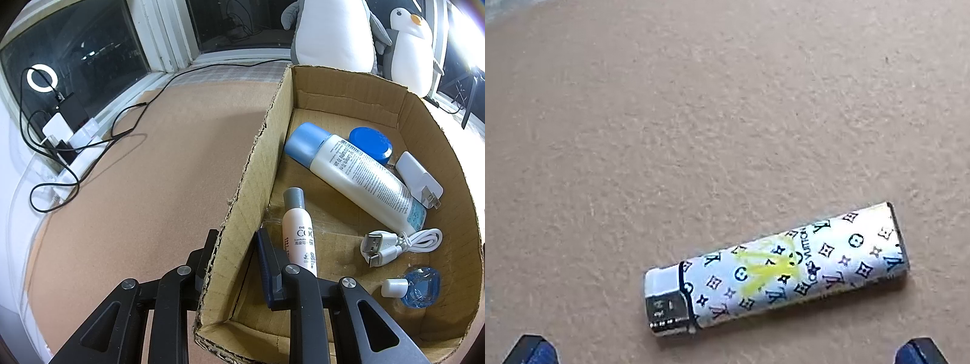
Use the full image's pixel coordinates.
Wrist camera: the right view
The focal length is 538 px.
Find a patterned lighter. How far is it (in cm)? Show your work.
Location: (779, 281)
Edges: (645, 303), (902, 239)
Size in the image = sqrt((902 - 645)^2 + (303 - 239)^2) = 265 px
Actual size ≈ 8.2 cm
Distance = focal length * actual size / size in the image = 538 * 8.2 / 265 = 16.6 cm
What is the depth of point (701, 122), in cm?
20.7
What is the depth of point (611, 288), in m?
0.190
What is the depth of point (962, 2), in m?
0.185
